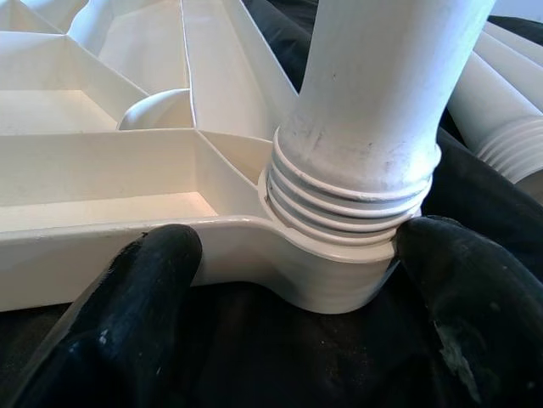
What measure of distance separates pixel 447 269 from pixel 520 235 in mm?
58

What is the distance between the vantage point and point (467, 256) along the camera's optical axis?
7.0cm

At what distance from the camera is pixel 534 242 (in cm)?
10.8

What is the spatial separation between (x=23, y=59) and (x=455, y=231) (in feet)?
0.727

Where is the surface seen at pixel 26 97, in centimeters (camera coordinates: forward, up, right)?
(18.4, 5.6, -13.3)

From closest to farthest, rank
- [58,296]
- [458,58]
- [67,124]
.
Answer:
[458,58]
[58,296]
[67,124]

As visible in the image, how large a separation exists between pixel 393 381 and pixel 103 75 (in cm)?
18.8

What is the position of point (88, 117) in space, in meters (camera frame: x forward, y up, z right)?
(0.176, 0.043, -0.095)

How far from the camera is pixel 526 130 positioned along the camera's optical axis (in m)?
0.147

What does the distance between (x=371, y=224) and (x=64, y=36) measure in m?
0.196

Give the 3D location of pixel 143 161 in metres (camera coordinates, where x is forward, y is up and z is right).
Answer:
(0.126, 0.014, -0.048)

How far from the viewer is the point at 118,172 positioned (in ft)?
0.416

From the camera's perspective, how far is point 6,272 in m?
0.083

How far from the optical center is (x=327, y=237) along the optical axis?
86mm

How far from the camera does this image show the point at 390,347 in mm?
100

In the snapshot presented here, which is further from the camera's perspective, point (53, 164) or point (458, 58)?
point (53, 164)

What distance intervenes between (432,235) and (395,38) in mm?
44

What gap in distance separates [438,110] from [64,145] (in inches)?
4.55

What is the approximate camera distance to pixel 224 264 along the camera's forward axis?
0.101 metres

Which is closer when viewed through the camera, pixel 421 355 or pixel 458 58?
pixel 458 58

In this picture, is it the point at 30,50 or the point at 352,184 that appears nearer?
the point at 352,184

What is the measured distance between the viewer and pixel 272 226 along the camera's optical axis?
8.8 cm

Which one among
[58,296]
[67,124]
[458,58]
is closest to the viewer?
[458,58]
